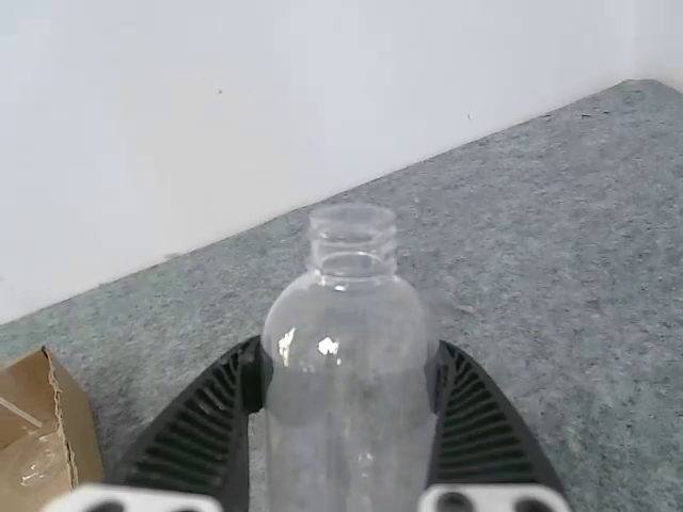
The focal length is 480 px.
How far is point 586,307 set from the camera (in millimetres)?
299

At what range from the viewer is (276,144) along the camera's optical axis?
18.10 inches

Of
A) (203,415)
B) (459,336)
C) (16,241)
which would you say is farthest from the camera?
(16,241)

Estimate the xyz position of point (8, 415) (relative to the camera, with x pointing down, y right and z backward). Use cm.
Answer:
(10.4, -22.4, -31.3)

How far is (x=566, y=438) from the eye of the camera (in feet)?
0.774

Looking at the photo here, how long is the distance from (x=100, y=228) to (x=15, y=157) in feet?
0.286

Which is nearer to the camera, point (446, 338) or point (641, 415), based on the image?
point (641, 415)

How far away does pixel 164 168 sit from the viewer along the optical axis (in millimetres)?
437

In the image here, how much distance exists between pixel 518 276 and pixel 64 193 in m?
0.381

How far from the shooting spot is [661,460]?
217mm

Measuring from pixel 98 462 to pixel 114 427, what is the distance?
0.104 feet

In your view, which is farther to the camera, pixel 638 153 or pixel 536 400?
pixel 638 153

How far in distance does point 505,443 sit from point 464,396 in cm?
1.6

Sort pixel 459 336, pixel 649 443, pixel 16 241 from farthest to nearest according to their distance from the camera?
1. pixel 16 241
2. pixel 459 336
3. pixel 649 443

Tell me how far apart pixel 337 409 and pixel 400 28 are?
41.6 centimetres

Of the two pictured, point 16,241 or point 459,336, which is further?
point 16,241

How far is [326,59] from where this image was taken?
437mm

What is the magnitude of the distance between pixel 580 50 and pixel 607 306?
1.142ft

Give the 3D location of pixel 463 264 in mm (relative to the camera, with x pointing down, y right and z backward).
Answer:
(5, 85, -362)

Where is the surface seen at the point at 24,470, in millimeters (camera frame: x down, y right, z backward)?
(134, -205, -299)

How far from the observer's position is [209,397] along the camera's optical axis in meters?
0.104

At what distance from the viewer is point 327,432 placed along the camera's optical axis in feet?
0.381

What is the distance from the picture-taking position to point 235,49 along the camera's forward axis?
0.408 meters
